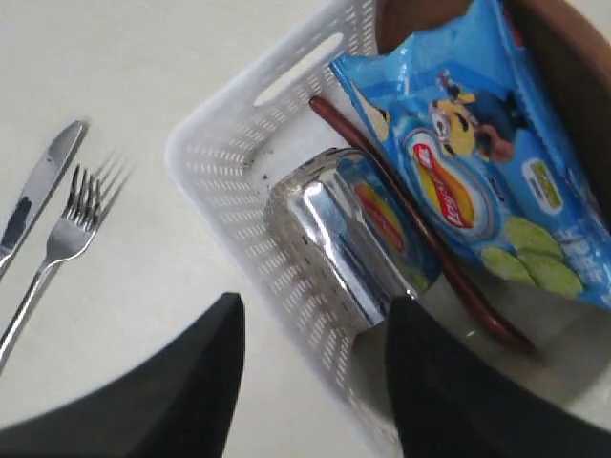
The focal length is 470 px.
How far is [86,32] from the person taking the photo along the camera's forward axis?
0.991ft

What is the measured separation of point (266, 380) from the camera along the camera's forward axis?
0.297 m

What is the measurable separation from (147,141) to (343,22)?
0.478ft

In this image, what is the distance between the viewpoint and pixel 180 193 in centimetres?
29.8

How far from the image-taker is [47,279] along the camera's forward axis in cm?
31.2

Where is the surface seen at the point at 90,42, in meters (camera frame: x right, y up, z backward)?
(-0.136, 0.107, -0.302)

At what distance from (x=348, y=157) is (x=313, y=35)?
6.0 centimetres

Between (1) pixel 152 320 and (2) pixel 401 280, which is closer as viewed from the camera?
(2) pixel 401 280

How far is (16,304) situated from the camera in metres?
0.315

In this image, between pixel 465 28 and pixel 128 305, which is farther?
pixel 128 305

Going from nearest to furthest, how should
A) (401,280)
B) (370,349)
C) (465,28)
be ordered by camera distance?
1. (465,28)
2. (401,280)
3. (370,349)

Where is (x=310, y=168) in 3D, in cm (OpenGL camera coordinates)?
(0.3, 2.2, -23.8)

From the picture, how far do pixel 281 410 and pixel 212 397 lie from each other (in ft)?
0.753

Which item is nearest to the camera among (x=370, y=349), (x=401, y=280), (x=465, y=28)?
(x=465, y=28)

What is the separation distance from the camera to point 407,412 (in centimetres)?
10.0

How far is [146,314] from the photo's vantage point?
0.305 metres

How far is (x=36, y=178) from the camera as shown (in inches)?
12.19

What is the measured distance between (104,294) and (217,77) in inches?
6.18

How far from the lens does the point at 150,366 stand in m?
0.080

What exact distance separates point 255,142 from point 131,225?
3.86 inches

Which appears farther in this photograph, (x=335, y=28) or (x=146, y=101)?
(x=146, y=101)

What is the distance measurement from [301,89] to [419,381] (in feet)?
0.679

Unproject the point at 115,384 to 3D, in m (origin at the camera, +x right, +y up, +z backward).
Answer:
(-0.029, -0.027, -0.074)
